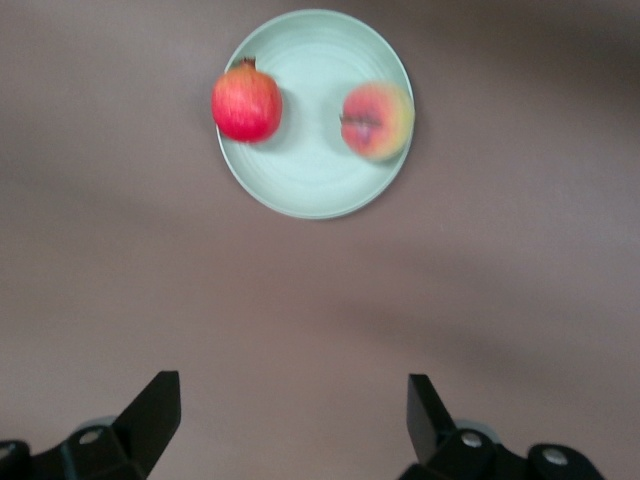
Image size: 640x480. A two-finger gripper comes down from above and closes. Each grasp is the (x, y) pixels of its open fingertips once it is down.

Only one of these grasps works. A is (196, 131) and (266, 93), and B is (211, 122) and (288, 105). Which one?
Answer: B

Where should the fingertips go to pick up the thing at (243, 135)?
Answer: [[233, 146], [263, 66]]

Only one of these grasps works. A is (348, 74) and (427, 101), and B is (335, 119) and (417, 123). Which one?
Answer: B

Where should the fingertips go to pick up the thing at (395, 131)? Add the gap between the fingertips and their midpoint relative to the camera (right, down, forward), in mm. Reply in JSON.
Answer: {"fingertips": [[339, 103], [411, 141]], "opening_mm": 90, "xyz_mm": [58, -131, 425]}

